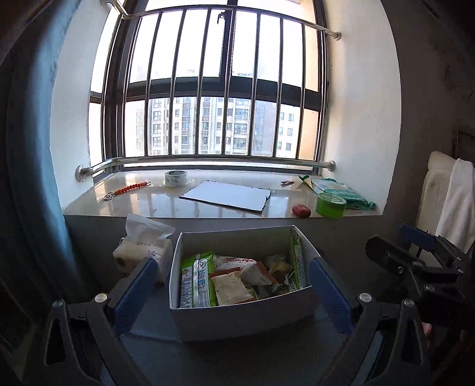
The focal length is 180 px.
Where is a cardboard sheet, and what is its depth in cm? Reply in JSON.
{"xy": [234, 196], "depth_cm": 61.5}
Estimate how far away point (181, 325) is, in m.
0.23
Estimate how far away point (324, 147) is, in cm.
96.5
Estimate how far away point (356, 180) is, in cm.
73.0
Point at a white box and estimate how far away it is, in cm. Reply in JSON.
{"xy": [220, 322], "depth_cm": 24.6}
